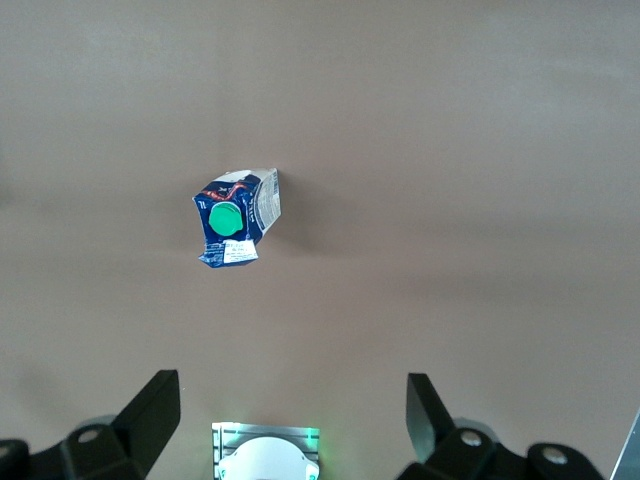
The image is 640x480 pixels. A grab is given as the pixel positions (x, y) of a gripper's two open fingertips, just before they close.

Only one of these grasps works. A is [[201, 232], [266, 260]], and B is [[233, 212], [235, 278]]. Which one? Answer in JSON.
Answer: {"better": "A", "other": "finger_hits_object"}

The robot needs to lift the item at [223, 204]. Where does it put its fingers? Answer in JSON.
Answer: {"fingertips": [[192, 194], [268, 236]]}

